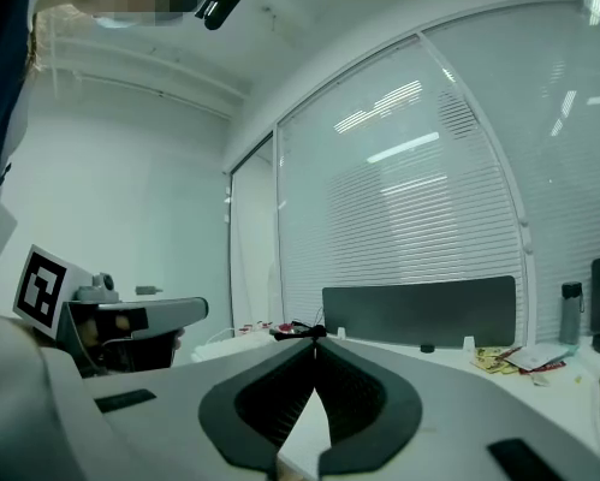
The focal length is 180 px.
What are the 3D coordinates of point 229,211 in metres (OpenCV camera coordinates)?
(-0.789, -0.328, 1.958)

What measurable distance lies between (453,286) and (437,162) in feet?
1.606

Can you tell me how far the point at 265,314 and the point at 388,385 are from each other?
1.714 metres

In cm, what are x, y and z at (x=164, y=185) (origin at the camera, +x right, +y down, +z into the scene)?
(-132.4, -53.4, 153.3)

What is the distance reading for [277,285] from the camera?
1.185 meters

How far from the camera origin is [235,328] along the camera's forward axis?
5.684 ft

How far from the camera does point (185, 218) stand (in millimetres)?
1638

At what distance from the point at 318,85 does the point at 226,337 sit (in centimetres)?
235.6

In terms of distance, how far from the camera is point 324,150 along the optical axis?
1040 millimetres

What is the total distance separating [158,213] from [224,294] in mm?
1003

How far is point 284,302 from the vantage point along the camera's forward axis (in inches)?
44.97

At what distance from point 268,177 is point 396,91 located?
3.769ft

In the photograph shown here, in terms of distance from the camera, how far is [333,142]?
3.254 feet

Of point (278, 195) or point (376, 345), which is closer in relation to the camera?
point (376, 345)

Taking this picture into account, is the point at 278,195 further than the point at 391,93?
Yes

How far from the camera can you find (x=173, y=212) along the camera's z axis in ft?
5.144

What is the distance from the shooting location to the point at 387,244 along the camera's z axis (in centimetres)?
71.0

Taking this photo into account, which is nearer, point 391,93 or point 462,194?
point 462,194

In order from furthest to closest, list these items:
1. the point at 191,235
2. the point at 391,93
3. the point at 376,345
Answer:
1. the point at 191,235
2. the point at 391,93
3. the point at 376,345

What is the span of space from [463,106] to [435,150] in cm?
25.6

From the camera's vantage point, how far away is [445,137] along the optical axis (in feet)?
1.817

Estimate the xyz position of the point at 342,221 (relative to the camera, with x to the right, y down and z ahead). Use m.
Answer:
(0.212, -0.095, 0.895)

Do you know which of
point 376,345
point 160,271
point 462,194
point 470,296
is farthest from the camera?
point 160,271
